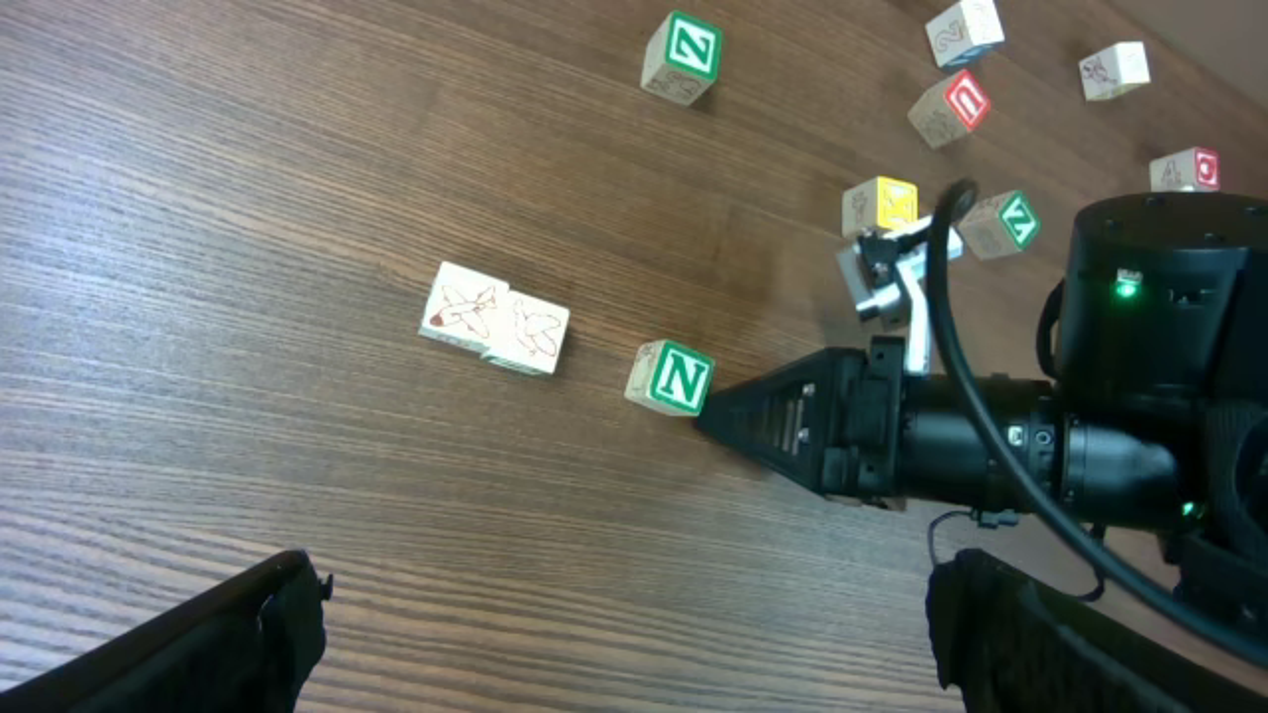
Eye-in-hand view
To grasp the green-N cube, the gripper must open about 0.038 meters.
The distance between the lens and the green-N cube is 0.307 meters.
